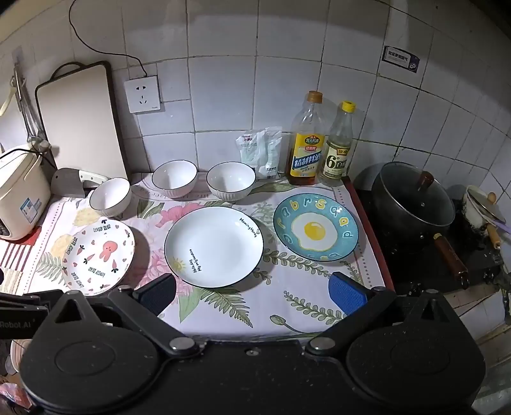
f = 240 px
Question: If the cleaver swapped spots with whatever lies at the centre of the frame, would the cleaver head right or left?
1. right
2. left
Answer: 1

Question: If you counted objects on each side of the photo's vertical midline, which side's count, right or left, would leave out the cutting board @ x=79, y=117?
1. right
2. left
Answer: 1

Question: Which way, left or right, should the cleaver be pushed, as seen from the camera, to bring it to the middle of the picture?
1. right
2. left
Answer: 1

